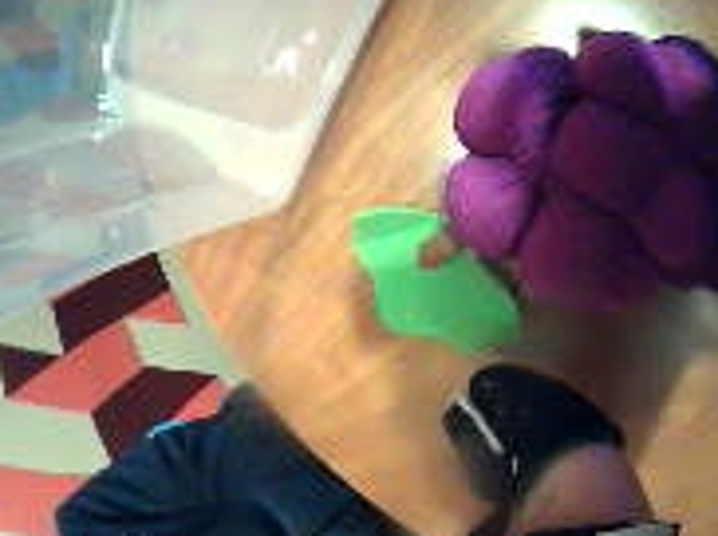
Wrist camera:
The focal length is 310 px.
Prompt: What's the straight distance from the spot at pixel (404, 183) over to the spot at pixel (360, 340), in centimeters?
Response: around 7.8 cm

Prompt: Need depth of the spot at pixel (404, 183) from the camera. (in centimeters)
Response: around 12.3 cm

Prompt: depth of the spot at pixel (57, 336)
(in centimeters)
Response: around 79.6 cm

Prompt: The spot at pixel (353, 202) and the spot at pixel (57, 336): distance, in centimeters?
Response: around 132.7 cm

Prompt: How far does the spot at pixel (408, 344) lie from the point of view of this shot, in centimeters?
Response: around 14.0 cm

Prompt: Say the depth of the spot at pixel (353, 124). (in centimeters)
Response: around 12.4 cm

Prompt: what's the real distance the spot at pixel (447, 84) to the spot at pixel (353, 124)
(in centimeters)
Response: around 4.1 cm

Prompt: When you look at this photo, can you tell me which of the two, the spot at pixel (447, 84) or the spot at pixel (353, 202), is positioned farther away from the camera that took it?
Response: the spot at pixel (353, 202)

